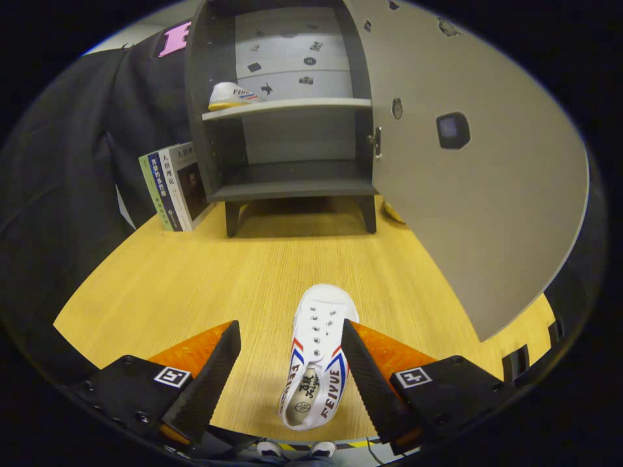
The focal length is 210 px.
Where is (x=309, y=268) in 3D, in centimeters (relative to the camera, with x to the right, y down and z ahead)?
(-0.3, 6.9, 35.8)

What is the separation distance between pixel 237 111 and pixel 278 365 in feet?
1.527

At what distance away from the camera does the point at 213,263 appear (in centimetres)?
38.6

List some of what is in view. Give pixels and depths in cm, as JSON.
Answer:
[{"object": "wooden table", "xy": [169, 285], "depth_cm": 33.9}, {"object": "white shoe", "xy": [318, 353], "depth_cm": 17.8}, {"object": "dark shoe cabinet", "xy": [285, 117], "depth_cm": 53.3}]

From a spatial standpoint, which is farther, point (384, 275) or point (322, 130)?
point (322, 130)

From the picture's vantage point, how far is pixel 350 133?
561 mm

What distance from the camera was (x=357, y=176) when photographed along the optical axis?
45.0 centimetres

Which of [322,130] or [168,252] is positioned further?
[322,130]

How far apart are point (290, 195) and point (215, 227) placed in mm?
237

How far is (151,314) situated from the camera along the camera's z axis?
0.273m

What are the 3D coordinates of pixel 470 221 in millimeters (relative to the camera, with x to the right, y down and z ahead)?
(128, -13, 135)

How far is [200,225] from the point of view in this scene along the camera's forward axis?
52.2cm

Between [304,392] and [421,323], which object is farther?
[421,323]

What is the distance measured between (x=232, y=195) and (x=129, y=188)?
0.726 meters

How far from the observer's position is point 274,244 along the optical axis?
1.386 feet

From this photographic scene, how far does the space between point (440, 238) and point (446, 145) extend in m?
0.102

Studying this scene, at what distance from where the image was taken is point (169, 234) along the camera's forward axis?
0.503 metres

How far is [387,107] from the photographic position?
24.9 cm
